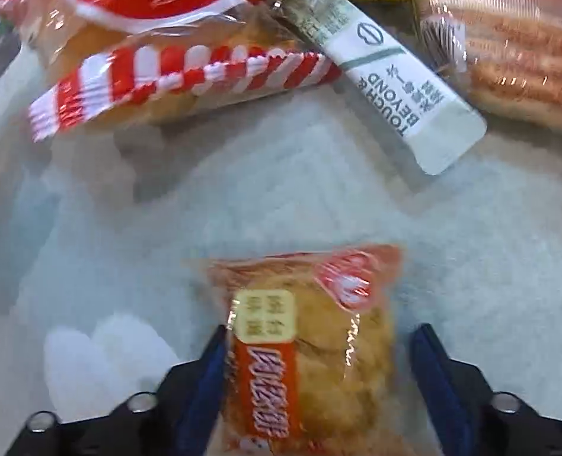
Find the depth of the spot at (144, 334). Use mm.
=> Estimated at 125 millimetres.
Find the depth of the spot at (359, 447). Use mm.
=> Estimated at 89 millimetres.
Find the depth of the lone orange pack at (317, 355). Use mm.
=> Estimated at 90 millimetres.
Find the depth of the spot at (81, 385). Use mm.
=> Estimated at 128 millimetres.
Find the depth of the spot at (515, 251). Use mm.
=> Estimated at 106 millimetres.
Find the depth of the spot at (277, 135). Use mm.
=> Estimated at 127 millimetres.
